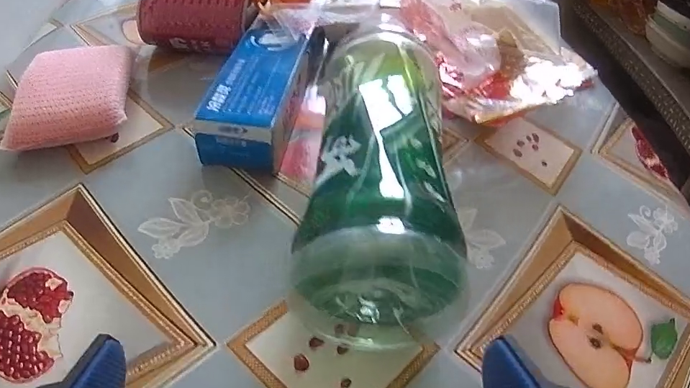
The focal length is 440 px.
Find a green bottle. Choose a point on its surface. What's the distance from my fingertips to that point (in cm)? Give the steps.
Where the fingertips would meet: pixel (297, 336), depth ≈ 13.1 cm
Green bottle: pixel (382, 196), depth ≈ 15.2 cm
Ahead = object depth - fingertip depth = 15.2 - 13.1 = 2.1 cm
Right of the fingertips ≈ 2.9 cm
Down from the fingertips ≈ -4.3 cm
Total distance = √(ahead² + right² + down²) = √(2.1² + 2.9² + (-4.3)²) = 5.6 cm
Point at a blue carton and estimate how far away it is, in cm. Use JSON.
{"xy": [259, 95], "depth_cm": 24.5}
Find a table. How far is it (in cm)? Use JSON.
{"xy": [183, 204], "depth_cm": 23.5}
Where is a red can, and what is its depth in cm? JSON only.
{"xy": [195, 13], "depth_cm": 29.1}
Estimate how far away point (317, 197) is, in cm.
17.0
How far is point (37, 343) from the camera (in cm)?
17.6
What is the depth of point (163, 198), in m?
0.237
